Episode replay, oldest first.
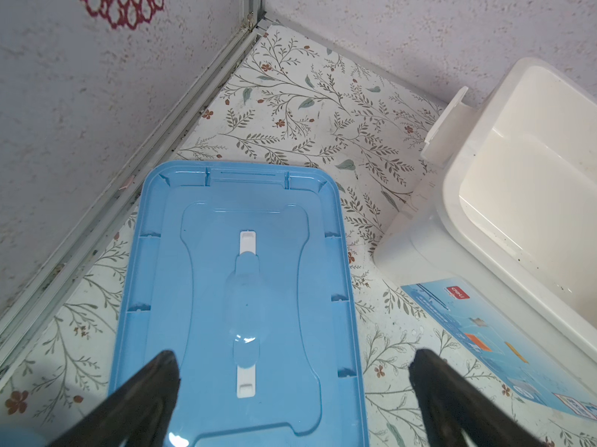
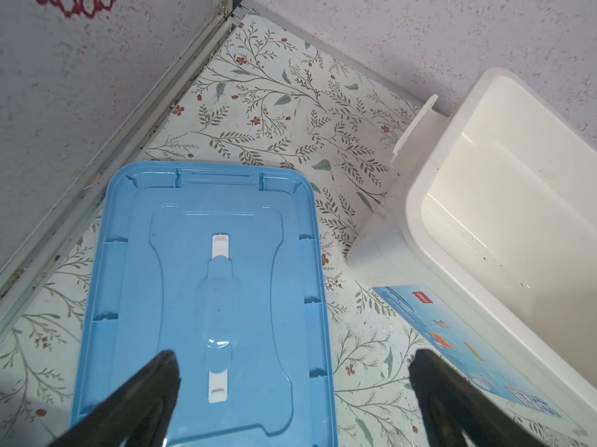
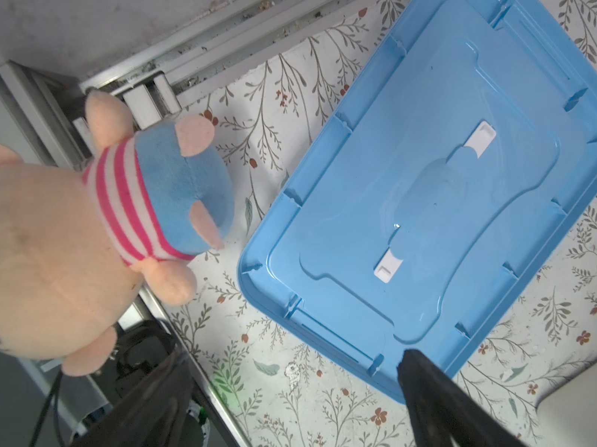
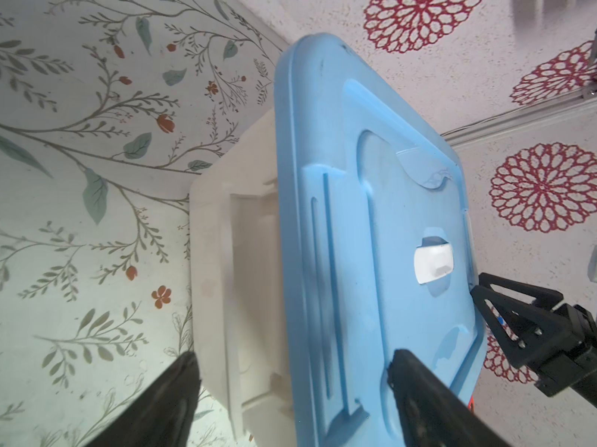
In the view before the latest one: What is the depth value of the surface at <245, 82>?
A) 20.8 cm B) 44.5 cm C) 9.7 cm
A
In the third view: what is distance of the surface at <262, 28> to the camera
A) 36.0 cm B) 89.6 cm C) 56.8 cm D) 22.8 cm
D
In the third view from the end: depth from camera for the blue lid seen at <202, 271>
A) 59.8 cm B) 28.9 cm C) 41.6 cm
B
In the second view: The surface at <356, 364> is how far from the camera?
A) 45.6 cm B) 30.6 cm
B
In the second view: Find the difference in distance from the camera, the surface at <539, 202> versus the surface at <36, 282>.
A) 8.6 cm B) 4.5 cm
B
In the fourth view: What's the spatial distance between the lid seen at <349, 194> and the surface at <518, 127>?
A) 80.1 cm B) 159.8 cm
A
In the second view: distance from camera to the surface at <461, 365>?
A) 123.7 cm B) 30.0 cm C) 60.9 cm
B
